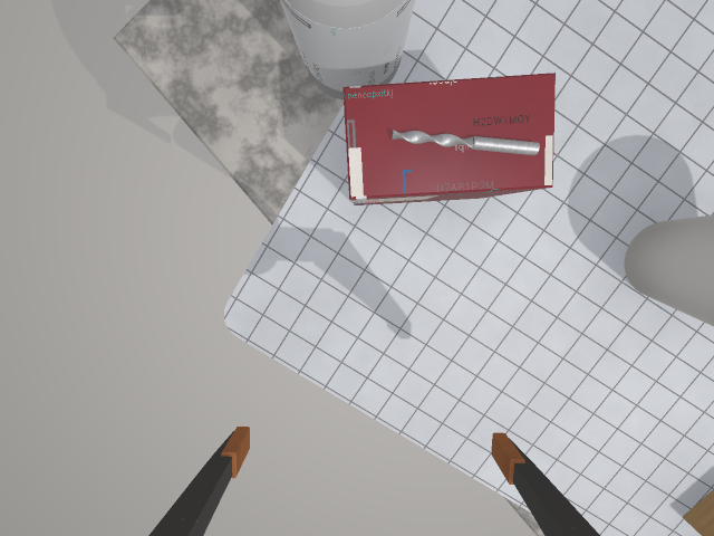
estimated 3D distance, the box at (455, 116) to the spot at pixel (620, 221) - 15.7cm.
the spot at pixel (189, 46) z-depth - 20.8cm.
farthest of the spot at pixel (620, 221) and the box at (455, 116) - The spot at pixel (620, 221).
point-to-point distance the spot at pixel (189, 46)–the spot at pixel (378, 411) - 25.9cm.
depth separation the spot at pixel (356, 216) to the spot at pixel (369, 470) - 86.3cm.
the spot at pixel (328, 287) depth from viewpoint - 22.8cm.
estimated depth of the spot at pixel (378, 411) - 24.0cm.
